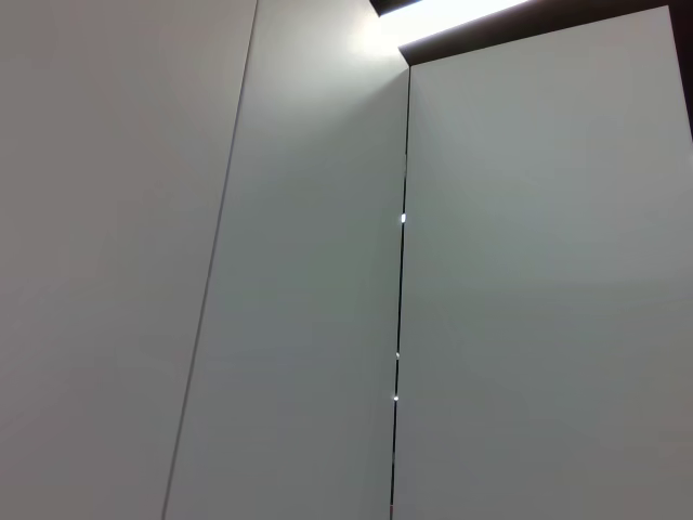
Relative to the camera, point (159, 40) sits at a depth of 56.9 cm.
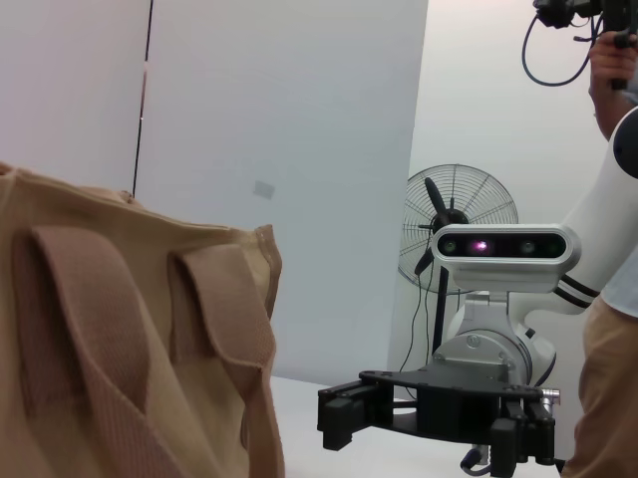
Relative to the camera, point (413, 273) sits at a depth of 262.3 cm.
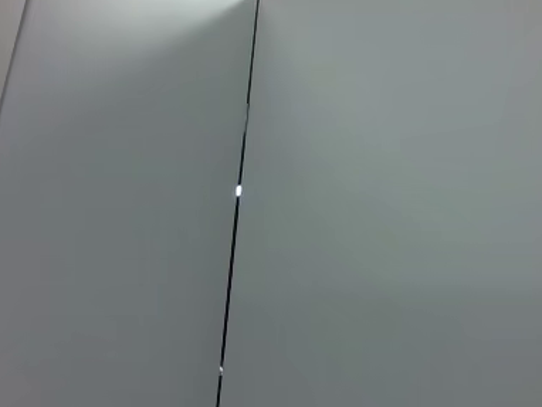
Relative to the camera, point (195, 383) sits at a depth of 88.2 cm.
